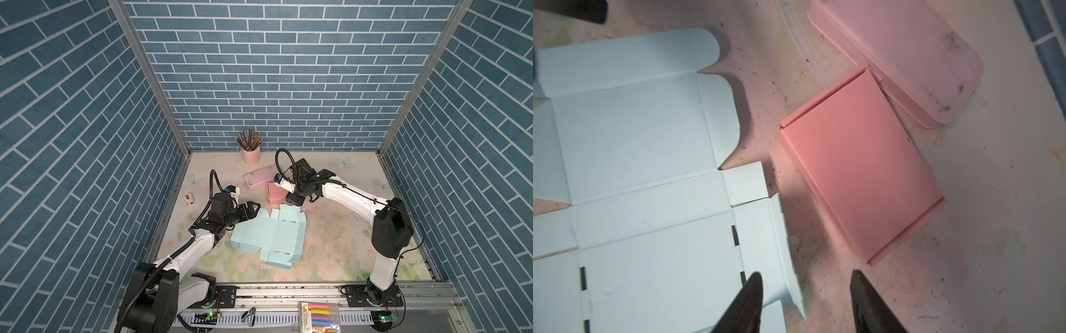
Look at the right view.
Measured sideways from the fingers, the position of the pink folded box at column 858, row 187 is 54 mm right.
The remaining forward travel before the fingers are even with the pink folded box at column 858, row 187 is 92 mm.
